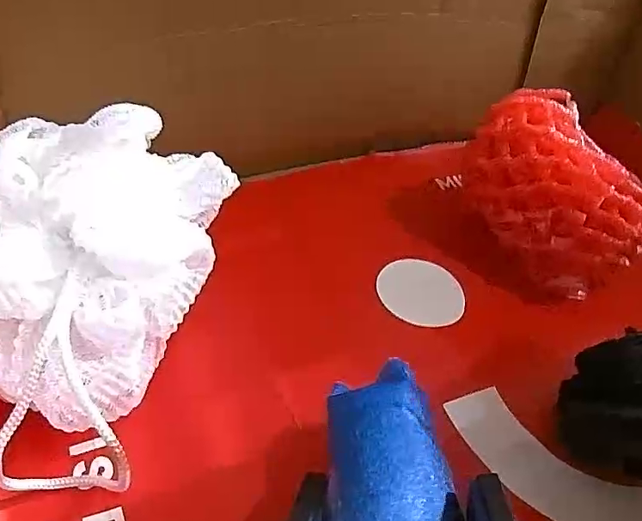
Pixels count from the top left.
**Question:** which of pixel (266, 335) and pixel (184, 133) does the camera see from farther away
**Answer:** pixel (184, 133)

**Question:** What distance separates the cardboard box near (231, 23) from the camera in centimetres? Digits only.
**Answer:** 16.6

**Question:** 20 cm: is pixel (158, 475) farther than that from the camera?
**Answer:** no

